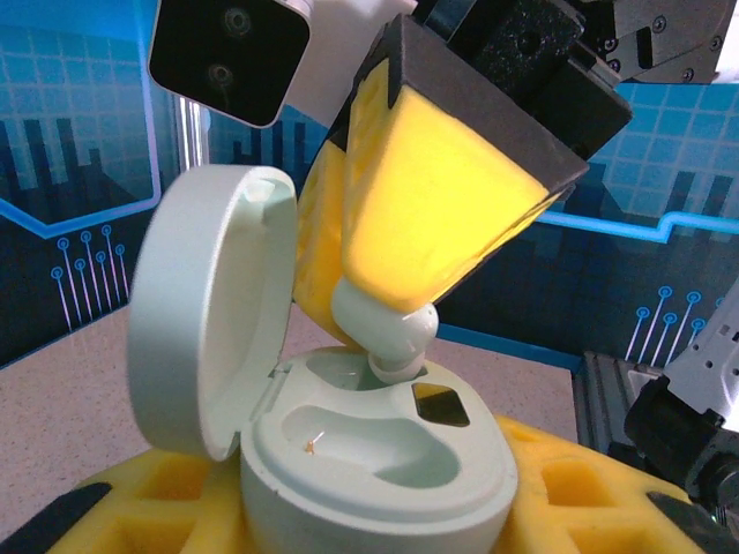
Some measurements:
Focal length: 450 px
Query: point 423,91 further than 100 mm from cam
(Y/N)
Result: N
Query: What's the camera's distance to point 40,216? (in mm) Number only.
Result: 605
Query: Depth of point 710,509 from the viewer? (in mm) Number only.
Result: 355
